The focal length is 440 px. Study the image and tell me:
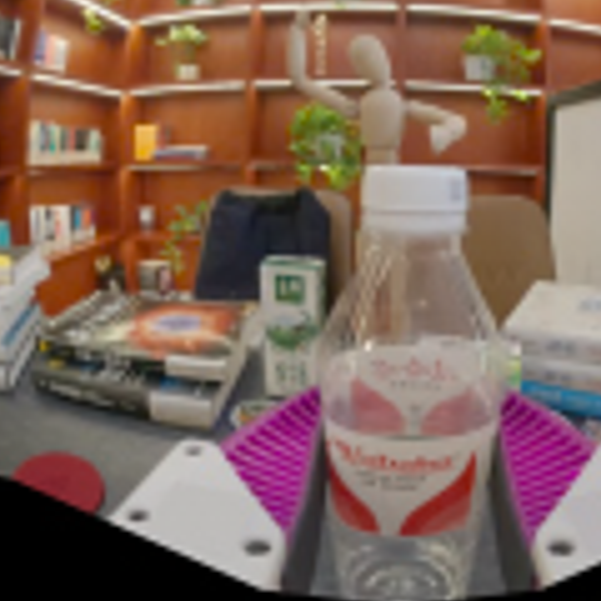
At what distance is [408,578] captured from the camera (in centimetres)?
13.7

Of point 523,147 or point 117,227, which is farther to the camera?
point 117,227

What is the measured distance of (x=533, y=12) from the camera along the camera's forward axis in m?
1.69

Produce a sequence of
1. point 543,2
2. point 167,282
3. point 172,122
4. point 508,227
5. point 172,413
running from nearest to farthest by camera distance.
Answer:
point 172,413
point 508,227
point 543,2
point 172,122
point 167,282

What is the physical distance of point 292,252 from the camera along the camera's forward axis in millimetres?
987

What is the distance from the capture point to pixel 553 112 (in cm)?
104.0

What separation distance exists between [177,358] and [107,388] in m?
0.08

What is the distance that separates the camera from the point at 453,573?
139mm

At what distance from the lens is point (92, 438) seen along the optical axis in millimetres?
341

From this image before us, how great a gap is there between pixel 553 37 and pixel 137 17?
244.9cm

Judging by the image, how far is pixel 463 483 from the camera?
11.9 centimetres

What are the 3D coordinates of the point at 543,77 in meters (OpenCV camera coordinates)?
(1.237, -1.137, 1.802)

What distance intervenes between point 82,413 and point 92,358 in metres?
0.06

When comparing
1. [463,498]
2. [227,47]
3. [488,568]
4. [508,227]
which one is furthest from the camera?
[227,47]

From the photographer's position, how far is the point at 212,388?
0.39m

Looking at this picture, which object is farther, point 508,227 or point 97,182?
point 97,182

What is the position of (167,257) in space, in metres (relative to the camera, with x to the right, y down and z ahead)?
(-0.824, -0.226, 2.608)

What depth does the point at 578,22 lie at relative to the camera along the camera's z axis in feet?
5.34

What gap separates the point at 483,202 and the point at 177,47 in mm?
2133

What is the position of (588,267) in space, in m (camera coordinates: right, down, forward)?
(0.701, -0.055, 0.914)

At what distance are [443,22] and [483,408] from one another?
2469 mm

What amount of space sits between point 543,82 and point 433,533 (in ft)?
7.86

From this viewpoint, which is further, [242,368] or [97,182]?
[97,182]
